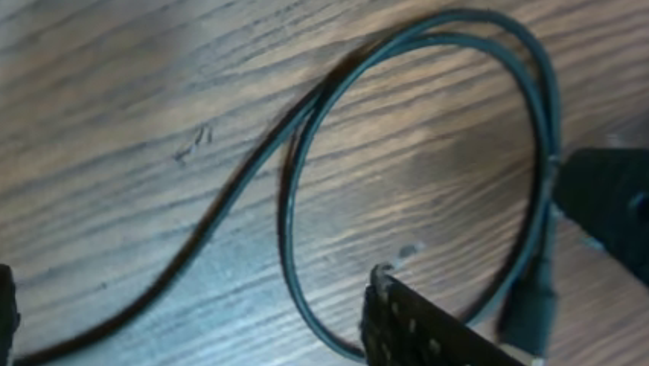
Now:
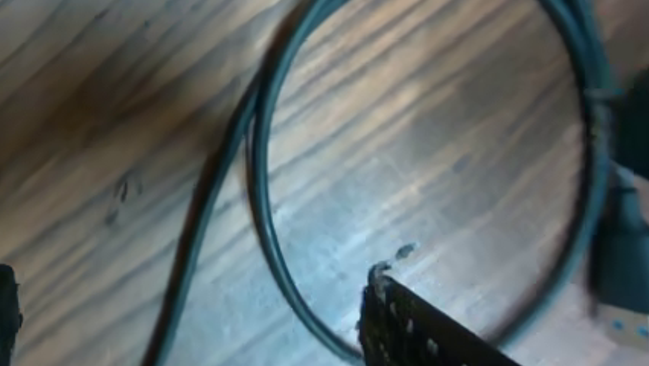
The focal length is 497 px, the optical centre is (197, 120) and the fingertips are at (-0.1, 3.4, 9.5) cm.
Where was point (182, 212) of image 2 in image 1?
[232, 168]
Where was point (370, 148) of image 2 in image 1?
[378, 167]
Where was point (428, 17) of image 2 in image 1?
[450, 85]
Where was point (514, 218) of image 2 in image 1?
[461, 255]
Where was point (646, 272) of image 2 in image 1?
[541, 325]
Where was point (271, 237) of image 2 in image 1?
[290, 209]
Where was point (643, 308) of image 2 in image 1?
[532, 351]
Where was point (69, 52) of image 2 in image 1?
[198, 23]
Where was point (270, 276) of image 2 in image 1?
[276, 241]
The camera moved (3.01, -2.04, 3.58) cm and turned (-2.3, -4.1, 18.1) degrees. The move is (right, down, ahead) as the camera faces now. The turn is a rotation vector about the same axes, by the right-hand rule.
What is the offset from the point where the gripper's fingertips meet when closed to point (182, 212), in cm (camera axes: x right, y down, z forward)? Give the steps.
Same point in image 1: (232, 168)
Lens distortion: small
Without the rotation = (232, 168) rotated by (2.3, 4.1, -18.1) degrees = (277, 130)
Shift in x = 277 − 182 = 95 px
Pixels from centre = 277 − 197 = 80 px
Depth = (focal length × move right − pixels from centre × move ahead) ÷ shift = (497 × 3.01 − 80 × 3.58) ÷ 95 = (1495.97 − 286.4) ÷ 95 = 1209.57 ÷ 95 = 12.7 cm
Right of the camera = (x − centre x) × depth ÷ focal length = (182 − 197) × 12.7 ÷ 497 = -0.4 cm
Down from the camera = (y − centre y) × depth ÷ focal length = (212 − 120) × 12.7 ÷ 497 = 2.4 cm
From the fingertips = (right, down, depth) − fingertips = (-0.4, 2.4, 12.7) − (-0.1, 3.4, 9.5) = (-0.3, -1.0, 3.2) cm
Between the fingers? no
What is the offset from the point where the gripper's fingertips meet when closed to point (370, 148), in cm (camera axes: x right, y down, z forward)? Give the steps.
Same point in image 1: (378, 167)
Lens distortion: small
Without the rotation = (378, 167) rotated by (2.3, 4.1, -18.1) degrees = (421, 82)
Shift in y = 82 − 148 = -66 px
Pixels from centre = 82 − 120 = -38 px
Depth = (focal length × move down − pixels from centre × move ahead) ÷ shift = (497 × (-2.04) − (-38) × 3.58) ÷ (-66) = (-1013.88 − (-136.04)) ÷ (-66) = -877.84 ÷ (-66) = 13.3 cm
Right of the camera = (x − centre x) × depth ÷ focal length = (370 − 197) × 13.3 ÷ 497 = 4.6 cm
Down from the camera = (y − centre y) × depth ÷ focal length = (148 − 120) × 13.3 ÷ 497 = 0.7 cm
From the fingertips = (right, down, depth) − fingertips = (4.6, 0.7, 13.3) − (-0.1, 3.4, 9.5) = (4.7, -2.7, 3.8) cm
Between the fingers? no
